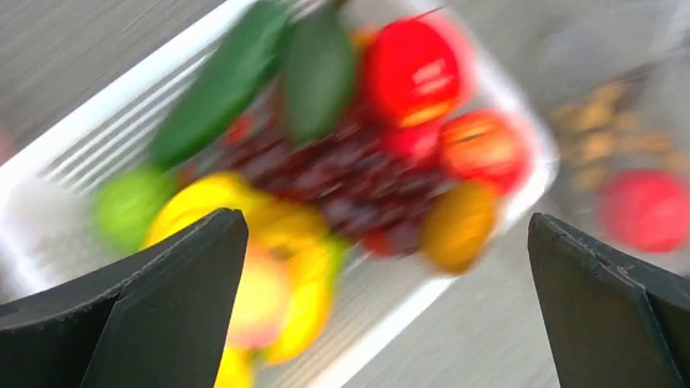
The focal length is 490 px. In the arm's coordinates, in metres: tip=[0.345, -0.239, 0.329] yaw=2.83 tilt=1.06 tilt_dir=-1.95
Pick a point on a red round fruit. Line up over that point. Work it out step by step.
Red round fruit: pixel (647, 209)
Going straight down, the gripper lands at: (353, 236)
Error right in the image ~ 0.244 m
Error up in the image ~ 0.021 m
Image right, in the arm's axes = (cos(yaw), sin(yaw)) = (cos(2.83), sin(2.83)) = (-0.952, 0.307)
Image up, in the arm's axes = (-sin(yaw), cos(yaw)) = (-0.307, -0.952)
Move = error right * image right + error up * image up = 0.244 * (-0.952, 0.307) + 0.021 * (-0.307, -0.952) = (-0.239, 0.055) m
New position = tip + move = (0.345, -0.239) + (-0.239, 0.055) = (0.106, -0.184) m
Length of the move = sqrt((-0.239)**2 + 0.055**2) = 0.245 m
Lined up to begin with (within 0.02 m)? 0.245 >= 0.02, so no
